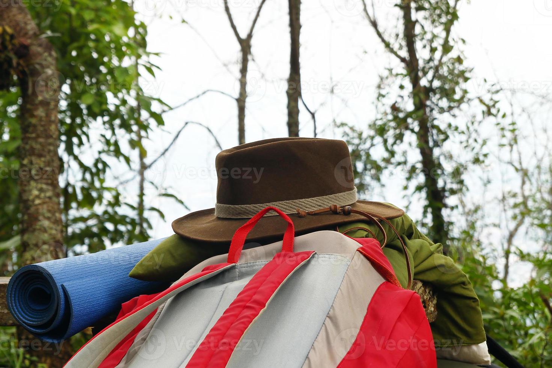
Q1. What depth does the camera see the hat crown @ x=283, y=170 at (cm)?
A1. Roughly 93.2 cm.

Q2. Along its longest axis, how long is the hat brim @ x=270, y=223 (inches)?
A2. Roughly 13.1 in.

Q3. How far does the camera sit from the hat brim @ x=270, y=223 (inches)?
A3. Roughly 36.2 in.

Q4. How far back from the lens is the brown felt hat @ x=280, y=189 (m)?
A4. Roughly 0.932 m.

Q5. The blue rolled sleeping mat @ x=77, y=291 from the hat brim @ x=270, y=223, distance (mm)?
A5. Roughly 294 mm.

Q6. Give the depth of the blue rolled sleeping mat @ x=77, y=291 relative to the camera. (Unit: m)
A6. Roughly 0.924 m.

